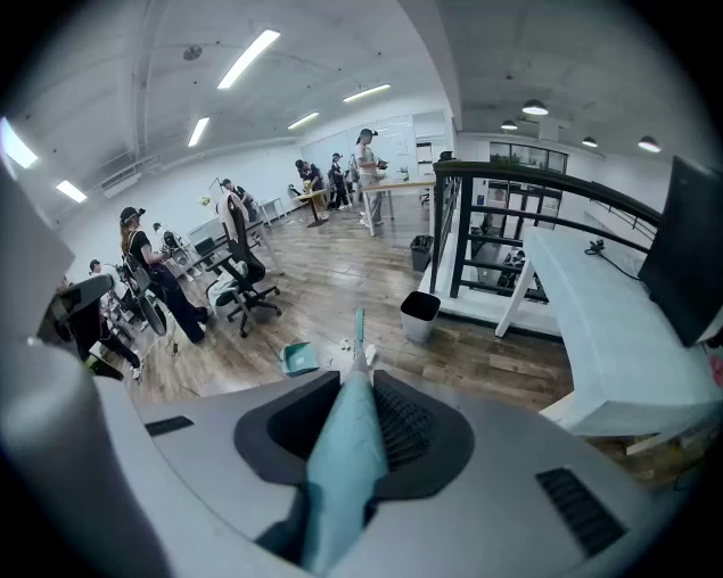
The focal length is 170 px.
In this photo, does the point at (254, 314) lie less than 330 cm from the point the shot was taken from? yes
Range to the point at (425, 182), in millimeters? It's roughly 1803 mm from the lens.
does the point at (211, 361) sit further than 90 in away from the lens no
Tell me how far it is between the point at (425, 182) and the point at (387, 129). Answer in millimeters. Around 3904 mm.
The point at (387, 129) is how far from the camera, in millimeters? 3854 mm from the camera.
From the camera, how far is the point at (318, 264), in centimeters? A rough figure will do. Around 225 cm.
